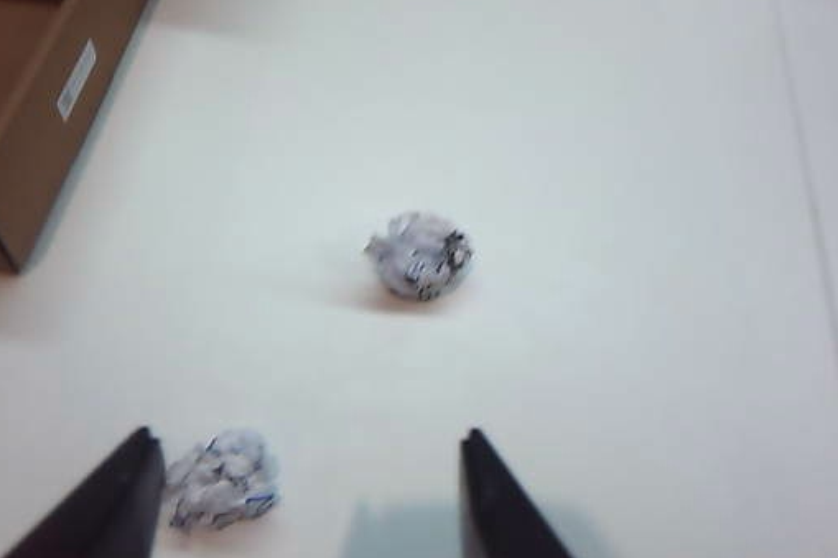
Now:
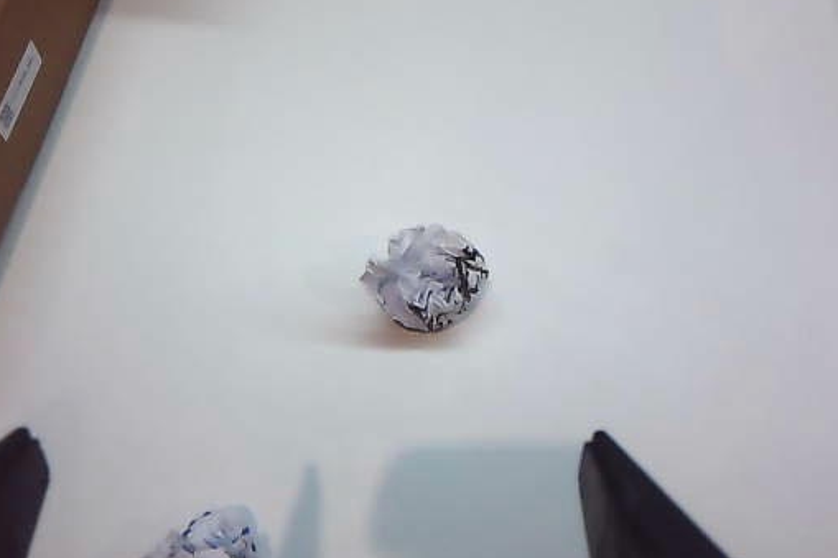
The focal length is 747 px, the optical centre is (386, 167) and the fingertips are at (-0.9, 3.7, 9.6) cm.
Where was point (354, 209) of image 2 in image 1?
[360, 196]
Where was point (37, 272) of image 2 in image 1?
[84, 233]
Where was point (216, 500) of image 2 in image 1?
[233, 424]
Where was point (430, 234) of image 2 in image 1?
[424, 219]
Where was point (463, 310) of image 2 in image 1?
[449, 282]
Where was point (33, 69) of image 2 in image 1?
[89, 64]
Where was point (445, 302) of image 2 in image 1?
[434, 275]
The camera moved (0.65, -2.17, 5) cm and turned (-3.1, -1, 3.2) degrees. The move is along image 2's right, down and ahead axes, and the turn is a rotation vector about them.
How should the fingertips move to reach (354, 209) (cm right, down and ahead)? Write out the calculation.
Match in image 1: (360, 196)
Lens distortion: small
Without the rotation = (360, 196) rotated by (3.1, 1, -3.2) degrees = (374, 157)
Shift in y = 157 − 209 = -52 px
Pixels from centre = 157 − 167 = -10 px
Depth = (focal length × move down − pixels from centre × move ahead) ÷ shift = (747 × (-2.17) − (-10) × 5) ÷ (-52) = (-1620.99 − (-50)) ÷ (-52) = -1570.99 ÷ (-52) = 30.2 cm
Right of the camera = (x − centre x) × depth ÷ focal length = (354 − 386) × 30.2 ÷ 747 = -1.3 cm
Down from the camera = (y − centre y) × depth ÷ focal length = (209 − 167) × 30.2 ÷ 747 = 1.7 cm
From the fingertips = (right, down, depth) − fingertips = (-1.3, 1.7, 30.2) − (-0.9, 3.7, 9.6) = (-0.4, -2.0, 20.6) cm
Is that point where the fingertips would close? no
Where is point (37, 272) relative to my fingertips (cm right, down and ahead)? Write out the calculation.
Match in image 1: (84, 233)
Lens distortion: small
Without the rotation = (84, 233) rotated by (3.1, 1, -3.2) degrees = (103, 208)
Shift in x = 103 − 37 = 66 px
Pixels from centre = 103 − 386 = -283 px
Depth = (focal length × move right − pixels from centre × move ahead) ÷ shift = (747 × 0.65 − (-283) × 5) ÷ 66 = (485.55 − (-1415)) ÷ 66 = 1900.55 ÷ 66 = 28.8 cm
Right of the camera = (x − centre x) × depth ÷ focal length = (37 − 386) × 28.8 ÷ 747 = -13.5 cm
Down from the camera = (y − centre y) × depth ÷ focal length = (272 − 167) × 28.8 ÷ 747 = 4.0 cm
From the fingertips = (right, down, depth) − fingertips = (-13.5, 4.0, 28.8) − (-0.9, 3.7, 9.6) = (-12.6, 0.3, 19.2) cm
Is that point where the fingertips would close? no
